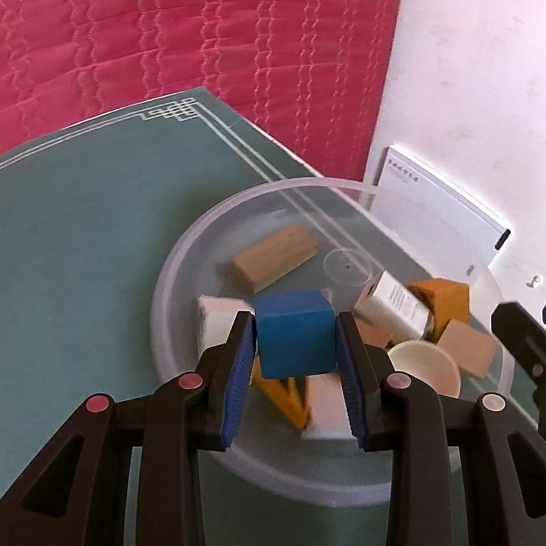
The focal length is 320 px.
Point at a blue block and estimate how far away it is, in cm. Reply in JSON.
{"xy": [294, 325], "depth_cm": 10.9}
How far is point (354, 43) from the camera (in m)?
0.598
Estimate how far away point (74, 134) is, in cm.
33.6
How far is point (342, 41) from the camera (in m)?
0.576
